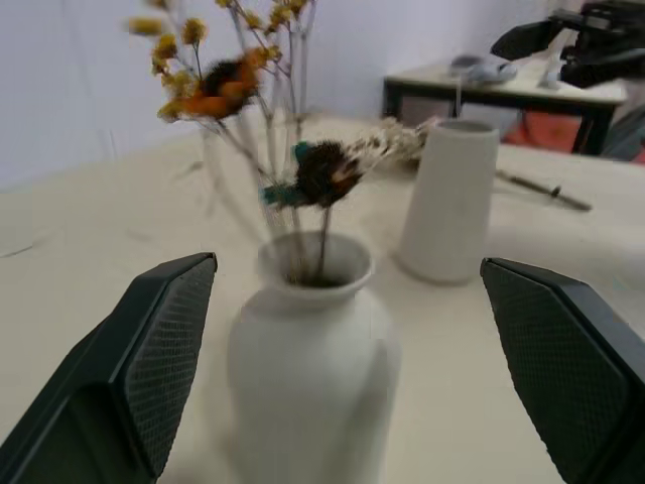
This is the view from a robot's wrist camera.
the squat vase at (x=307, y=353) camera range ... 14.6 cm
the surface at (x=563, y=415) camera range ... 6.9 cm
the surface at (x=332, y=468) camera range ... 16.0 cm
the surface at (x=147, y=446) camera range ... 6.4 cm
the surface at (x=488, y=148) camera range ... 32.0 cm
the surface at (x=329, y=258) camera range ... 16.9 cm
